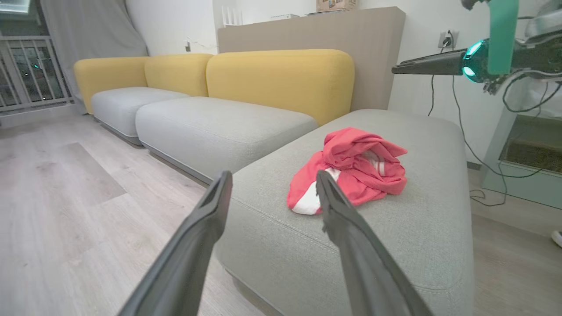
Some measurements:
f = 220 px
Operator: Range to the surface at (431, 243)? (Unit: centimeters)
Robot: 36.0
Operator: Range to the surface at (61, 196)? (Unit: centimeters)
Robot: 106.2
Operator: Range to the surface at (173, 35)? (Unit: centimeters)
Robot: 243.3
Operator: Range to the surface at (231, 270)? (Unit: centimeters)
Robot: 55.8
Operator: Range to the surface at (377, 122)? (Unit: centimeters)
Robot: 100.3
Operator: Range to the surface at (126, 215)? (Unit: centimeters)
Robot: 94.2
